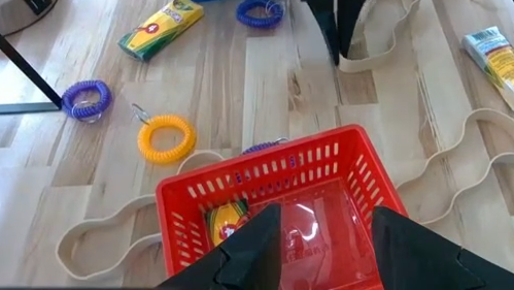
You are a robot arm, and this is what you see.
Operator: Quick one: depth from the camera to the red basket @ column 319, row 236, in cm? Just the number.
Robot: 26.3
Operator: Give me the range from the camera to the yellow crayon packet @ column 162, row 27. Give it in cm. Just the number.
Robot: 36.4
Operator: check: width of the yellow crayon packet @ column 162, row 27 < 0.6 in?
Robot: no
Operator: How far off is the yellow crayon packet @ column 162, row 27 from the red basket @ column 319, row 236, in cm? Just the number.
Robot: 28.4
